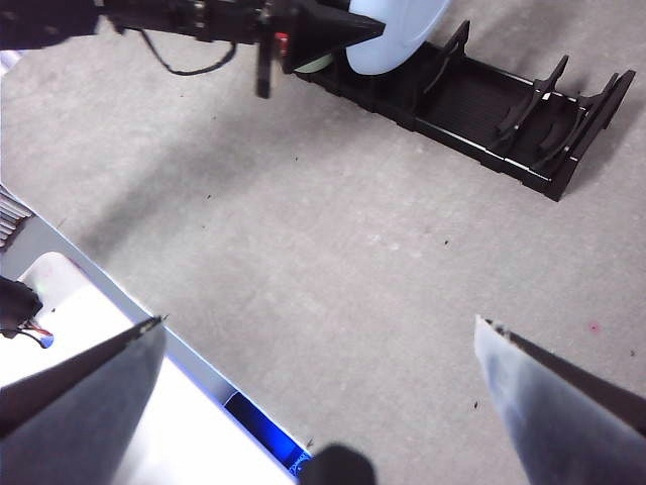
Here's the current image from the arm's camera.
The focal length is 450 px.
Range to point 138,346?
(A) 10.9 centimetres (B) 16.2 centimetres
A
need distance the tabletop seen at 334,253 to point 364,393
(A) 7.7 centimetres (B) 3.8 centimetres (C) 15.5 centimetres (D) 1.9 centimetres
C
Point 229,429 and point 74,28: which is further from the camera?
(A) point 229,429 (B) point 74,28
A
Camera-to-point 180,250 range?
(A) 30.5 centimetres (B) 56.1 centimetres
B
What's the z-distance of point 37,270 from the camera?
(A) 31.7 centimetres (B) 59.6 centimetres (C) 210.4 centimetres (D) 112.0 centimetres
B
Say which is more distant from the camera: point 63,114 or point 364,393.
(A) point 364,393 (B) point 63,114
B
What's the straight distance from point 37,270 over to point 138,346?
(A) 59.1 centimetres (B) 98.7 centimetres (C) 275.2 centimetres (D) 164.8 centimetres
A
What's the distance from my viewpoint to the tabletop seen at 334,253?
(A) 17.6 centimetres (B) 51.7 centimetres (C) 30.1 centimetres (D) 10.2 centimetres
B
